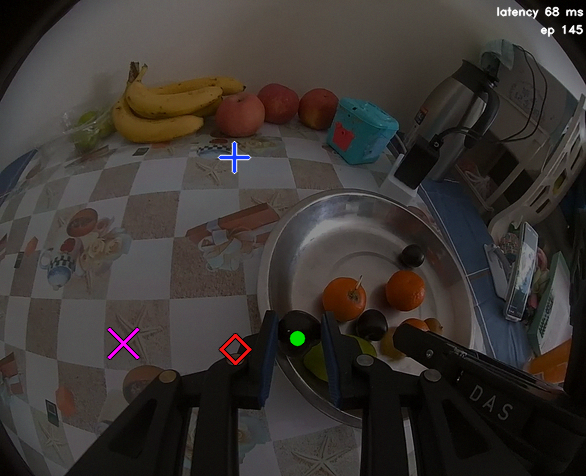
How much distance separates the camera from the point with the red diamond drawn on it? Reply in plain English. Measured from the camera, the point with the red diamond drawn on it is 15.7 cm away.
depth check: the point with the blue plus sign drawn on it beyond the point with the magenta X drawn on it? yep
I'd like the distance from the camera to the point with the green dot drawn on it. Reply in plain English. Relative to the camera, the point with the green dot drawn on it sits at a depth of 11.6 cm.
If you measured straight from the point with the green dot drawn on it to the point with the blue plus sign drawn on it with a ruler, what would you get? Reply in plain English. The straight-line distance between the point with the green dot drawn on it and the point with the blue plus sign drawn on it is 23.6 cm.
